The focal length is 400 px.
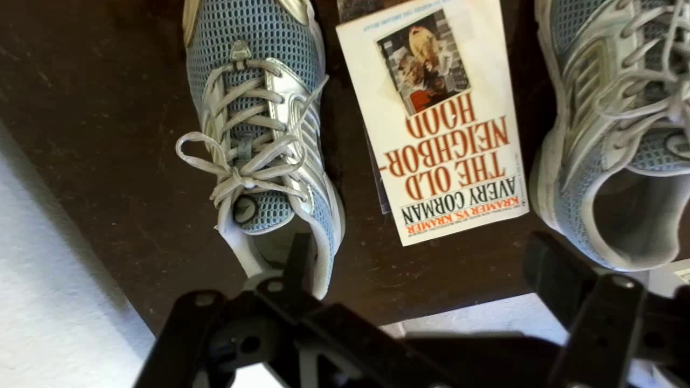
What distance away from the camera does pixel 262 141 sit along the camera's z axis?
0.264 m

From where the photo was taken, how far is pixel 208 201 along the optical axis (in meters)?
0.382

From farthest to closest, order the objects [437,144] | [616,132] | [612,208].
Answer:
1. [612,208]
2. [437,144]
3. [616,132]

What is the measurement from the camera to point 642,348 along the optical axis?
11.4 centimetres

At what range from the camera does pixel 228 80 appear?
266mm

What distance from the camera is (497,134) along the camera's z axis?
0.961ft

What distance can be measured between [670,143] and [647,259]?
0.090 meters

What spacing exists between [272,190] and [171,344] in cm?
17.7

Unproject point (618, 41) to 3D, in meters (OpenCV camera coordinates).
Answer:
(0.163, -0.094, 0.239)

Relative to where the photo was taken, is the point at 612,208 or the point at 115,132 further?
the point at 115,132

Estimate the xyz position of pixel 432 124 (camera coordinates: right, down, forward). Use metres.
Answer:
(0.062, -0.053, 0.291)

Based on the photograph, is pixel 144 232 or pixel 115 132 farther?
pixel 144 232

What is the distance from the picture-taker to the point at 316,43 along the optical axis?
0.289m

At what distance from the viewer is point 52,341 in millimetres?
391

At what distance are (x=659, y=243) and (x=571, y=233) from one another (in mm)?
55

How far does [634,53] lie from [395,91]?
14.2 centimetres

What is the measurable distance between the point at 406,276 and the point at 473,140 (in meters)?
0.173

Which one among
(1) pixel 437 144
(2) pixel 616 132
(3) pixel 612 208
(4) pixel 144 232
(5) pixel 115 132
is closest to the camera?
(2) pixel 616 132

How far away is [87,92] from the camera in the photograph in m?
0.341

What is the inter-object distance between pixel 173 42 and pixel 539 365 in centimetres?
33.6

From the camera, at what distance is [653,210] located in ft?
0.968

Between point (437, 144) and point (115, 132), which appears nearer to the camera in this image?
point (437, 144)

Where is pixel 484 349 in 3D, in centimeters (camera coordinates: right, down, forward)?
(3.2, 3.5, 9.2)
